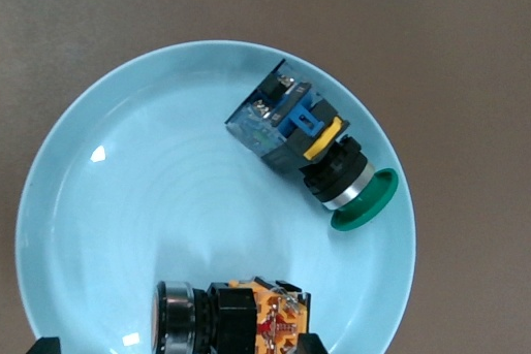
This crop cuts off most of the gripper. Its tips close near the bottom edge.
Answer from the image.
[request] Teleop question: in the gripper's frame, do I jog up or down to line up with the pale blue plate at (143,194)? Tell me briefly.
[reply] Shift up.
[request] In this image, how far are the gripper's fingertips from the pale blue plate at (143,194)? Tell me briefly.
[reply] 0.071m in a straight line.
